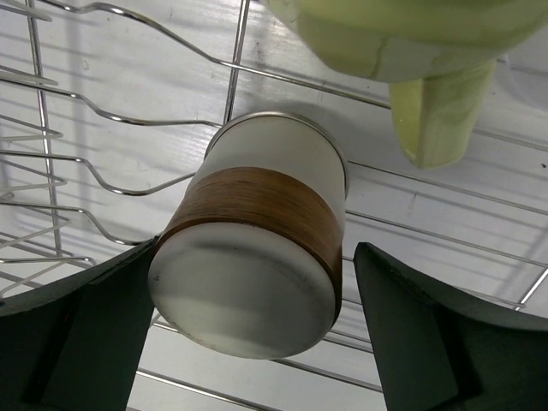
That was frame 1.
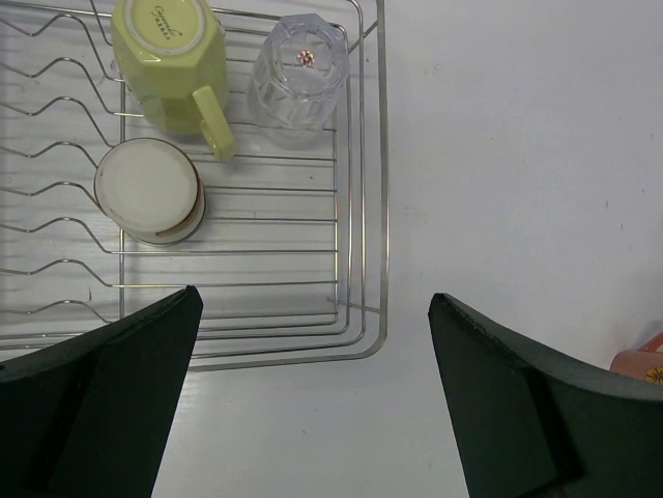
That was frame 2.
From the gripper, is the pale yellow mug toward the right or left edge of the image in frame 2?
Left
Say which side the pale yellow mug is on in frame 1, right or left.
Right
